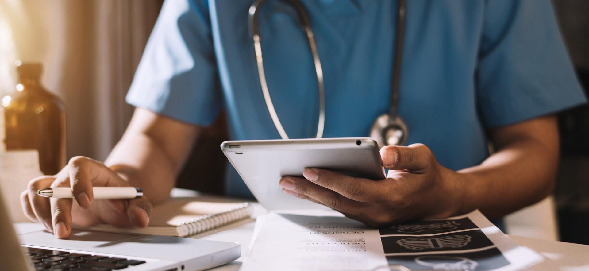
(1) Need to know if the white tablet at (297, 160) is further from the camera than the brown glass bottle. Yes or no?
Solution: no
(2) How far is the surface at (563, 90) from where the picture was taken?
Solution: It's 108.4 centimeters away.
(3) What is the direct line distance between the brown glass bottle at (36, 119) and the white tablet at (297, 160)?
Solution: Straight line: 51.8 centimeters.
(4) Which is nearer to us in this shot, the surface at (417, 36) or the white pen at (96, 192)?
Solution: the white pen at (96, 192)
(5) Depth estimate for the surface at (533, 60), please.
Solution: The camera is 108.3 centimeters from the surface at (533, 60).
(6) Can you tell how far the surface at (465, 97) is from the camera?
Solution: Maybe 107.4 centimeters.
